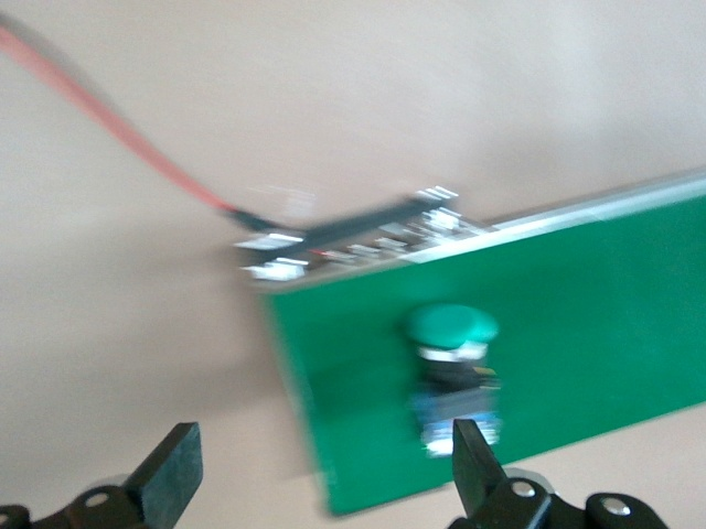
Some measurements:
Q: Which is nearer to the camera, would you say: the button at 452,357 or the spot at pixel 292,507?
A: Pretty sure it's the button at 452,357.
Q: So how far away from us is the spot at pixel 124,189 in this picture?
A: It's about 25.7 cm away.
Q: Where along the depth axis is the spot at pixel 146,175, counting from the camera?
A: It's about 25.7 cm away.
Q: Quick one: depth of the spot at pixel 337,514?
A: Roughly 26.1 cm from the viewpoint.
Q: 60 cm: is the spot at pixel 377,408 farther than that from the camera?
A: no
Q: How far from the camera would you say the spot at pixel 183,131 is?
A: About 25.4 cm.
